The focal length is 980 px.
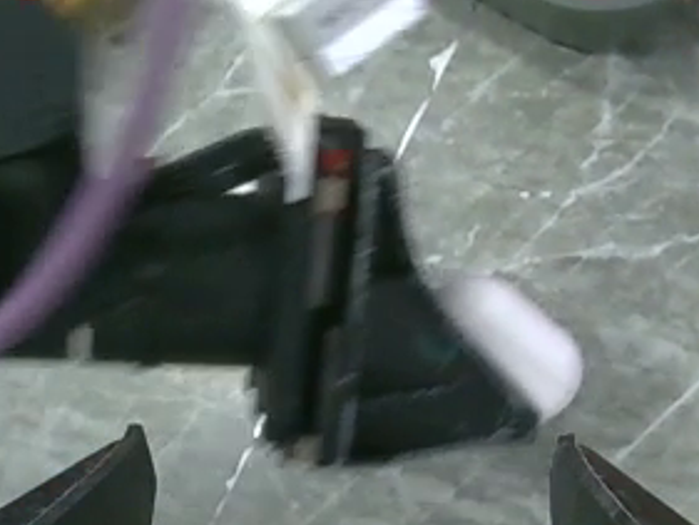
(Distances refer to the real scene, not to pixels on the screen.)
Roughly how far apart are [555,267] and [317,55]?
0.24 m

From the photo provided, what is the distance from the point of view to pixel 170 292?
0.29 meters

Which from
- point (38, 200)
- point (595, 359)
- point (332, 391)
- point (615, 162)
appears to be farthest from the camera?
point (615, 162)

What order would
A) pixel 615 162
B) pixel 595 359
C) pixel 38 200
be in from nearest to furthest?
pixel 38 200 < pixel 595 359 < pixel 615 162

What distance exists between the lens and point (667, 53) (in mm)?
508

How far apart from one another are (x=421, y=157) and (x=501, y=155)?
4.1cm

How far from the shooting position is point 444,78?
0.53 metres

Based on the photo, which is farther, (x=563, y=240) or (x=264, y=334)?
(x=563, y=240)

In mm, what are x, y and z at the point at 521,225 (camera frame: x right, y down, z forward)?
(85, -18, 486)

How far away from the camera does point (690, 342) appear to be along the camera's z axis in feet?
1.47

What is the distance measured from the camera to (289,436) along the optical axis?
0.29 metres

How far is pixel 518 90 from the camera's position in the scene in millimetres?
516

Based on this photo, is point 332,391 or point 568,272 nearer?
point 332,391

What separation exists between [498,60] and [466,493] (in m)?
0.23

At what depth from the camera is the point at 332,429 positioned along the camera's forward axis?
0.30 m

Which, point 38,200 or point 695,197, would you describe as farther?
point 695,197

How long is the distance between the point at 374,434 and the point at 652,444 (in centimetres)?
17.8

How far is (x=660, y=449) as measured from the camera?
1.419 ft

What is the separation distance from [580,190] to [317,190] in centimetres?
24.5

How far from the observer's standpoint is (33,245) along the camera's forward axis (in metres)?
0.24

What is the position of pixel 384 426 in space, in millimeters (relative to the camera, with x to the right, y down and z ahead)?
(11, 54, 315)

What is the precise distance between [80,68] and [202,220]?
0.244 ft

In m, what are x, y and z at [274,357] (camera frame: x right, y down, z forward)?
(-0.022, 0.028, 0.290)
